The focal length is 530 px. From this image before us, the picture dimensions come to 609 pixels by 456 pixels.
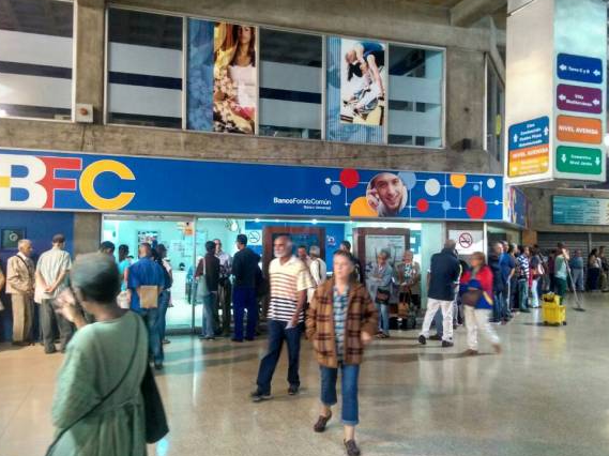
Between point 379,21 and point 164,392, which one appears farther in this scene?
point 379,21

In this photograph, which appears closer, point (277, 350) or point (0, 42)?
point (277, 350)

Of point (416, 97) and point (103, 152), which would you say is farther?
point (416, 97)

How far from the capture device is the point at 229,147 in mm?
10640

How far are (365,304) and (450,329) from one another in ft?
17.1

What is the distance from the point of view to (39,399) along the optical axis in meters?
5.86

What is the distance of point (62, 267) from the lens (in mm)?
8567

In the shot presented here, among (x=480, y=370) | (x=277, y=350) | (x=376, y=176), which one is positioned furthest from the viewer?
(x=376, y=176)

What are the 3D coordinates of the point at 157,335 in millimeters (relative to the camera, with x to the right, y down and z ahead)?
(-2038, 1494, 7400)

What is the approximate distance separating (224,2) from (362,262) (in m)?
6.08

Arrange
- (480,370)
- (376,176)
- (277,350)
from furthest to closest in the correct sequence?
(376,176)
(480,370)
(277,350)

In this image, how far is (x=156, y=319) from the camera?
7370 mm

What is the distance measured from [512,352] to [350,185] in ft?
15.1

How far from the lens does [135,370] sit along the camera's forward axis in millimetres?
2211

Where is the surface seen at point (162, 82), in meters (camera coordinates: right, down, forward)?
(-2.79, -2.84, 10.37)

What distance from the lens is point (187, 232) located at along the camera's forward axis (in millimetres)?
10404

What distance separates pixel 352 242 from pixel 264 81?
12.8 ft

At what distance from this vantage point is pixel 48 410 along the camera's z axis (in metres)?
5.53

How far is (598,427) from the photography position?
17.0 ft

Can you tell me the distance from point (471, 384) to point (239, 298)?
14.3ft

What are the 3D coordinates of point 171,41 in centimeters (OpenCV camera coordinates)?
(-262, -368, 1045)

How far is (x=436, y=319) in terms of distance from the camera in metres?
10.6

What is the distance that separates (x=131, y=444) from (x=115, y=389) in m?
0.26
